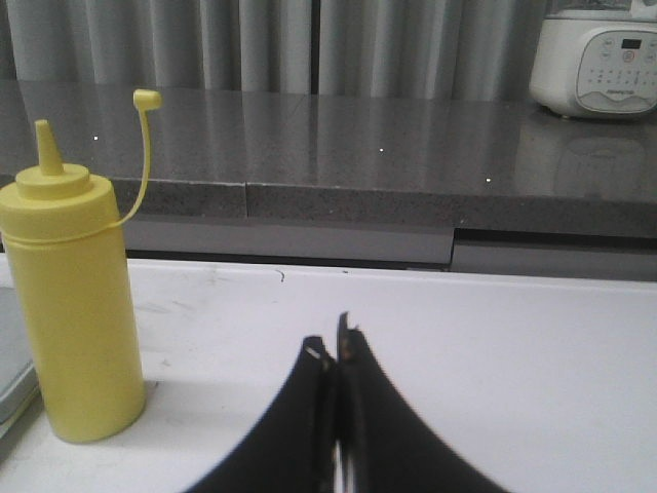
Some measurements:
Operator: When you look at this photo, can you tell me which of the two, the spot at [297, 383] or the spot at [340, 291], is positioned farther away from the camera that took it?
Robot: the spot at [340, 291]
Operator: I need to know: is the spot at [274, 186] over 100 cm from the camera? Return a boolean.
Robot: false
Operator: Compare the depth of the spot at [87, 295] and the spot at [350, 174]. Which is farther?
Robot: the spot at [350, 174]
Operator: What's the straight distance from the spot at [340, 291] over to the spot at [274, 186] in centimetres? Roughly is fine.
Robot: about 13 cm
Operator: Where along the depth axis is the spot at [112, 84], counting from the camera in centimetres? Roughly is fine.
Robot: about 110 cm
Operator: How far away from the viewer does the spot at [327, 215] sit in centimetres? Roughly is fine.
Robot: about 54 cm
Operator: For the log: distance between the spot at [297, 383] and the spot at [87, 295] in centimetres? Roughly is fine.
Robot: about 25 cm
